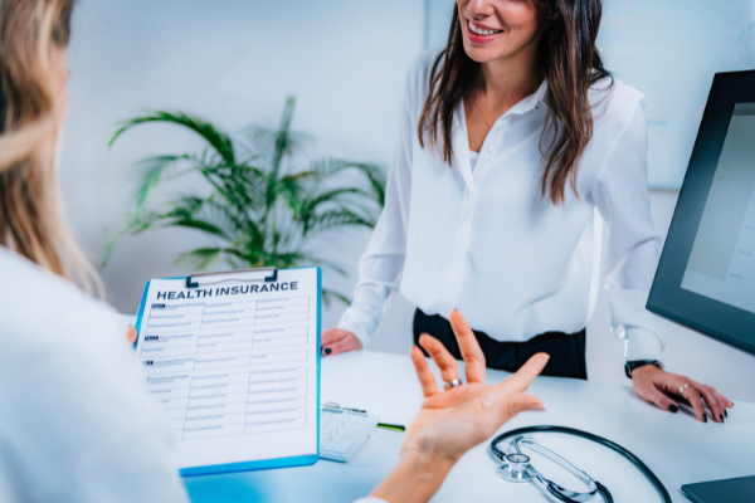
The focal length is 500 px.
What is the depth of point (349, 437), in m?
0.826
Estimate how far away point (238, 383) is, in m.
0.672
